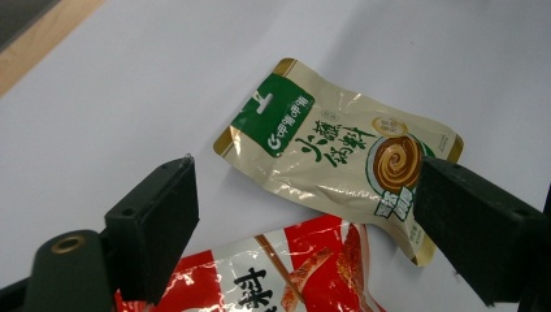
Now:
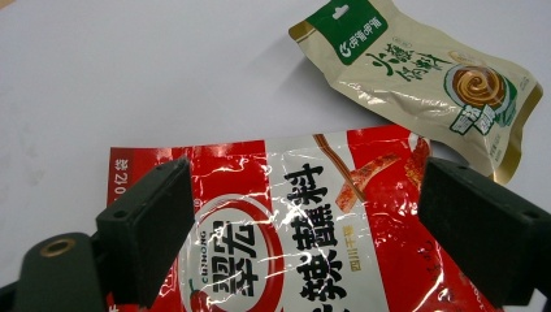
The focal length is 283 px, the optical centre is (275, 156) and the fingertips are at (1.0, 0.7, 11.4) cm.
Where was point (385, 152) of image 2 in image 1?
[319, 248]
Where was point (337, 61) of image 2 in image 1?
[267, 157]
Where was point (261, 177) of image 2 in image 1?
[213, 287]
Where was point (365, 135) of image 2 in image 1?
[302, 228]
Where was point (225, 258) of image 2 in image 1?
out of view
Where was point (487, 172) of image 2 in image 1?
[411, 254]
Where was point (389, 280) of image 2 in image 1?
out of view
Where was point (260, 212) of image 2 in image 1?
out of view
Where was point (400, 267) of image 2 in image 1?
out of view
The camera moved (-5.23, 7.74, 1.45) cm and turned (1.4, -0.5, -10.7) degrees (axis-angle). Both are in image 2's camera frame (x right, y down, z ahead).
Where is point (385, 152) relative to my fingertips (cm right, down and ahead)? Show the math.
Match in image 1: (319, 248)
Lens distortion: small
Corrected for the turn = (319, 248) rotated by (-1.4, 0.5, 10.7) degrees = (303, 263)
Parallax in y = 263 - 152 = 111 px
Pixels from centre = 263 - 156 = 107 px
Depth = (focal length × move down - pixels from centre × move ahead) / parallax = (283 × 7.74 - 107 × 1.45) / 111 = (2190.42 - 155.15) / 111 = 2035.27 / 111 = 18.3 cm
Right of the camera = (x - centre x) × depth / focal length = (385 - 275) × 18.3 / 283 = 7.1 cm
Down from the camera = (y - centre y) × depth / focal length = (152 - 156) × 18.3 / 283 = -0.3 cm
Offset = (right, down, depth) - fingertips = (7.1, -0.3, 18.3) - (1.0, 0.7, 11.4) = (6.1, -1.0, 6.9) cm
Between the fingers? no
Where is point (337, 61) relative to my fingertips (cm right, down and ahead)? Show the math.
Match in image 1: (267, 157)
Lens distortion: small
Corrected for the turn = (267, 157) rotated by (-1.4, 0.5, 10.7) degrees = (269, 163)
Parallax in y = 163 - 61 = 102 px
Pixels from centre = 163 - 156 = 7 px
Depth = (focal length × move down - pixels from centre × move ahead) / parallax = (283 × 7.74 - 7 × 1.45) / 102 = (2190.42 - 10.15) / 102 = 2180.27 / 102 = 21.4 cm
Right of the camera = (x - centre x) × depth / focal length = (337 - 275) × 21.4 / 283 = 4.7 cm
Down from the camera = (y - centre y) × depth / focal length = (61 - 156) × 21.4 / 283 = -7.2 cm
Offset = (right, down, depth) - fingertips = (4.7, -7.2, 21.4) - (1.0, 0.7, 11.4) = (3.7, -7.9, 10.0) cm
Between the fingers? no
